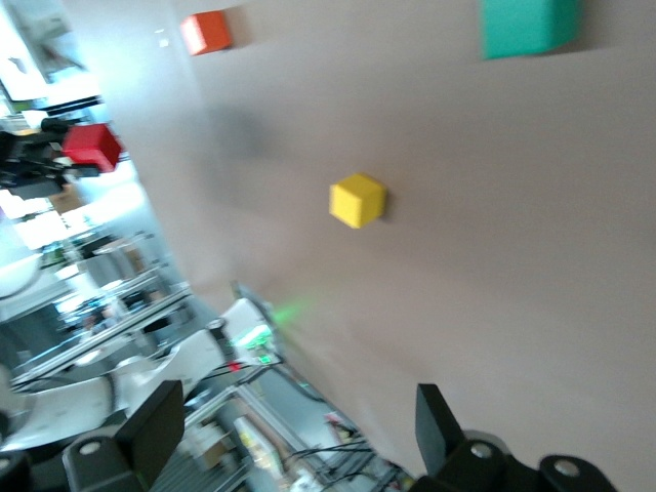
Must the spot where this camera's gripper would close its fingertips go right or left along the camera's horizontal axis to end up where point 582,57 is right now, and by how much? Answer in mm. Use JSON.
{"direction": "right", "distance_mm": 206}

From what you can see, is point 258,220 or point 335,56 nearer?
point 335,56

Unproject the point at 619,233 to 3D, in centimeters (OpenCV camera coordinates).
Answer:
(25.0, -1.3, 33.9)

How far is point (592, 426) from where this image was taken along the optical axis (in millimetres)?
453

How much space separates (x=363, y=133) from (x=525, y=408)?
0.419 metres

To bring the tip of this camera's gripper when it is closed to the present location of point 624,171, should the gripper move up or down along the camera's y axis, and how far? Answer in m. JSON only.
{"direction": "up", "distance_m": 0.121}

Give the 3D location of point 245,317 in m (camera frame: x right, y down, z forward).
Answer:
(-0.236, 0.193, 1.100)

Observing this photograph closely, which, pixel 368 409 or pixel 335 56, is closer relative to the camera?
pixel 335 56

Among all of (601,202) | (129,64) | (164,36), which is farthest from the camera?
(129,64)

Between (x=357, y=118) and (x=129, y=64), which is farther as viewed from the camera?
(x=129, y=64)

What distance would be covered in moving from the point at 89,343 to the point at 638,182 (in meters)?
1.653

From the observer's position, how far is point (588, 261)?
1.217 ft

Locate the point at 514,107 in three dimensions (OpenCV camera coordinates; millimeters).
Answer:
(166, -128, 358)

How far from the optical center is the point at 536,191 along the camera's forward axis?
37.7 centimetres

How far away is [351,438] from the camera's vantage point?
3.398 ft

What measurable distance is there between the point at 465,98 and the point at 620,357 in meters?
0.298

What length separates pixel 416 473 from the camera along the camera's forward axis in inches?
33.22

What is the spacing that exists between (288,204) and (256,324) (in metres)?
0.486

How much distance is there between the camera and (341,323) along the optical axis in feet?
2.578

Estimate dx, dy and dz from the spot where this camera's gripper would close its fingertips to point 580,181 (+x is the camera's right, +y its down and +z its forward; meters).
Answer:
(0.230, -0.117, 0.181)

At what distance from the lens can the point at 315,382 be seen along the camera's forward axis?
104.9cm

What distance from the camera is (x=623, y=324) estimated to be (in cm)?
37.3

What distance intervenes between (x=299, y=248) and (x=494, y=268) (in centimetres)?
40.4

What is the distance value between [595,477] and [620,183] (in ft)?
1.008

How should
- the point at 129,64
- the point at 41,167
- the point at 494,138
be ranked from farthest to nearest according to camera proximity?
1. the point at 129,64
2. the point at 41,167
3. the point at 494,138

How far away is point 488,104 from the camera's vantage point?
1.225ft

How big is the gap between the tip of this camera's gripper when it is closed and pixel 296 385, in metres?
1.068
